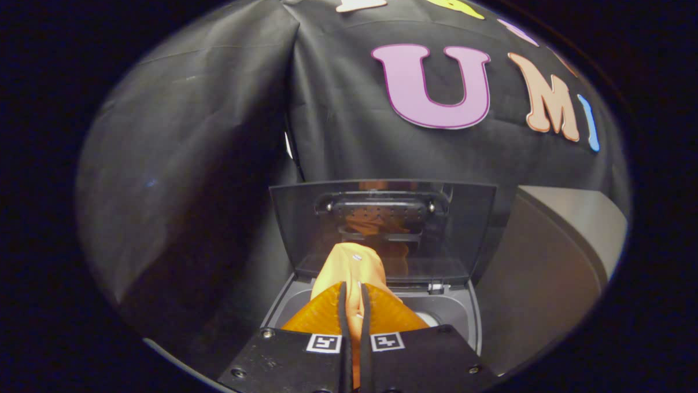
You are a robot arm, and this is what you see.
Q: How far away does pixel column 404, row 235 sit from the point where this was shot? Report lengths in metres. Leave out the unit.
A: 0.268
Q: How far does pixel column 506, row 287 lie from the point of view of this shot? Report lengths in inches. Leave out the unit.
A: 8.2
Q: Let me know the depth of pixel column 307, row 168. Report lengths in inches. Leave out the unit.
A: 19.9
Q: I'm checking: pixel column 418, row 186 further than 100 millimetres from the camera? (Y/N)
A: Y
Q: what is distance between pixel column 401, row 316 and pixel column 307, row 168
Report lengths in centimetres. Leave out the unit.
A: 47.7
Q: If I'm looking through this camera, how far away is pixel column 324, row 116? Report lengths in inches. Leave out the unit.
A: 18.2
